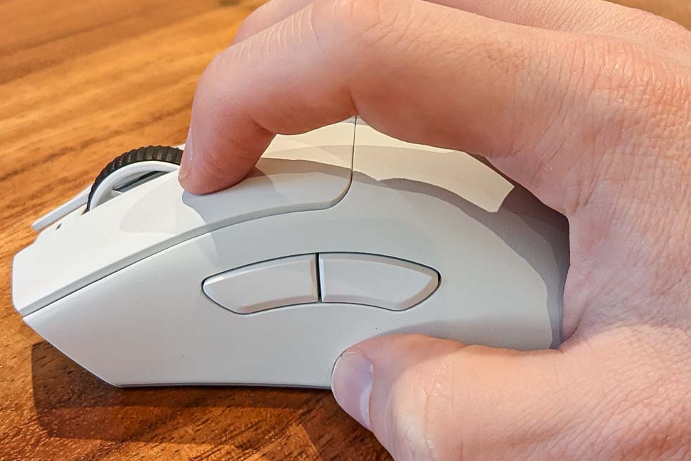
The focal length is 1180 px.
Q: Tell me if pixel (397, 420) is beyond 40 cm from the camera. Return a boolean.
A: false
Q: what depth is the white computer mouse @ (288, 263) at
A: 25.0 cm
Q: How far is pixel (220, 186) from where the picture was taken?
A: 25.6 cm
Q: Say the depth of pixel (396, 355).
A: 24.1 cm
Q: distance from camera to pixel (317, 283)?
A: 25.0 cm
